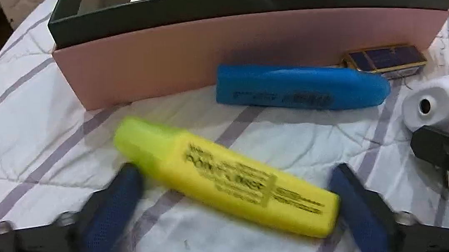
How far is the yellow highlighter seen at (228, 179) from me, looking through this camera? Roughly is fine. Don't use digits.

Ten centimetres

